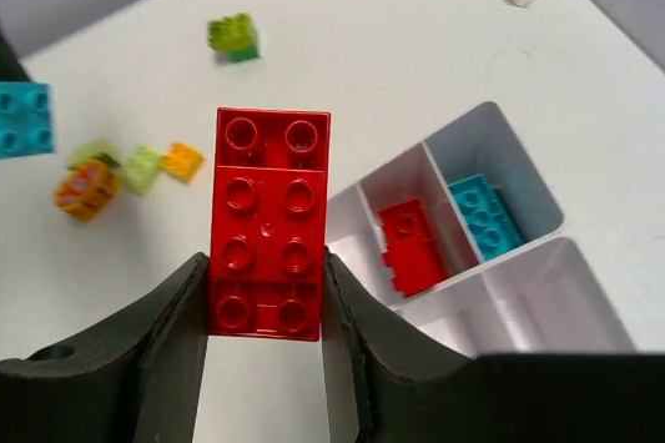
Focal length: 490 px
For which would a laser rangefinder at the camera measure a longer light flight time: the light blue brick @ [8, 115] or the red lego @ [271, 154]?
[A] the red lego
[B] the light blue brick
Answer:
[B] the light blue brick
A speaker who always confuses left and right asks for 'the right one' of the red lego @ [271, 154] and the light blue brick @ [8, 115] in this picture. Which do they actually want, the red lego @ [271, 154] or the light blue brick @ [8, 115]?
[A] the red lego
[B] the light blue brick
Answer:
[B] the light blue brick
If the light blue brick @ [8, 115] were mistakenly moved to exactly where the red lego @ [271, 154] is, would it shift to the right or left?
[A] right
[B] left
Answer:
[A] right
